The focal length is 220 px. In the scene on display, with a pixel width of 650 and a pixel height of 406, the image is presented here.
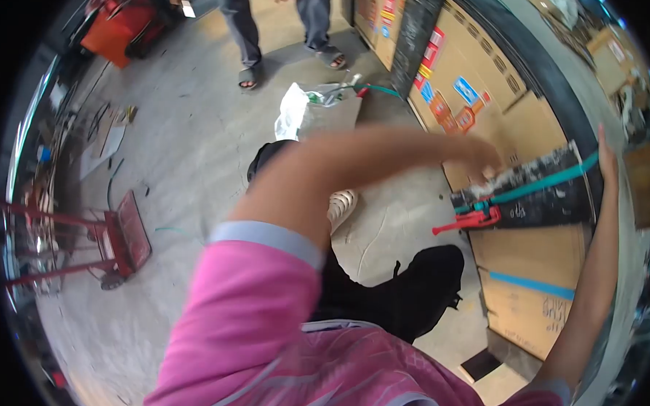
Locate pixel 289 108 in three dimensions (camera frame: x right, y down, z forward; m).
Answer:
(-0.145, -0.385, 0.845)

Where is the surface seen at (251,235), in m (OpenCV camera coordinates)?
(-0.058, 0.025, 0.167)

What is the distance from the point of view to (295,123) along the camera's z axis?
85.1 centimetres

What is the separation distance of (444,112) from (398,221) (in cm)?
42.1

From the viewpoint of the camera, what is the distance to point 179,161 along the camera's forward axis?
0.929 m

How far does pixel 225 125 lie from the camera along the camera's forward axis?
920 millimetres

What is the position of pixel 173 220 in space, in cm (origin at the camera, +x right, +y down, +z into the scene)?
(-71.0, 7.4, 86.3)

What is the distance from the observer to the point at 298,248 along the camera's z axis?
16.5cm

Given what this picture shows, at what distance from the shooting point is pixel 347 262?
782 mm

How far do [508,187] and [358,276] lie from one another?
0.584 metres

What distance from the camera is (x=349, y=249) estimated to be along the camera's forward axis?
2.574ft

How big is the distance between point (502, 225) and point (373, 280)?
1.633ft

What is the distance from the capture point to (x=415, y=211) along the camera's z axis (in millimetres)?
784

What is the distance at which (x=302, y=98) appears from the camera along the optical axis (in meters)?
0.808

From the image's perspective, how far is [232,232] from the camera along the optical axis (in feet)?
0.567

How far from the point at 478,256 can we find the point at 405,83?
69.9cm
